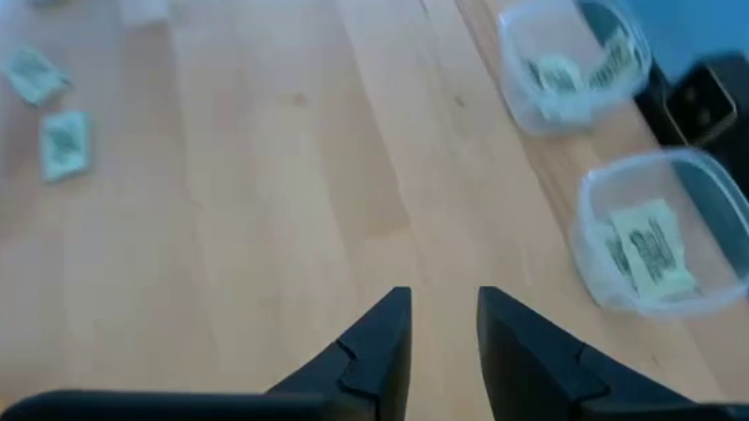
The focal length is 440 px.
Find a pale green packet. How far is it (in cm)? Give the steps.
Location: (646, 224)
Opposite edges: (627, 259), (681, 242)
Size in the image = √((681 − 627)² + (259 − 242)²) = 57 px
Physical size ≈ 3.5 cm
Depth = focal length × physical size / size in the image = 440 × 3.5 / 57 = 27.0 cm
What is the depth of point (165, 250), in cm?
30.1
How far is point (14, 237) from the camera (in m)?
0.31
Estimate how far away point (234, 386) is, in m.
0.27
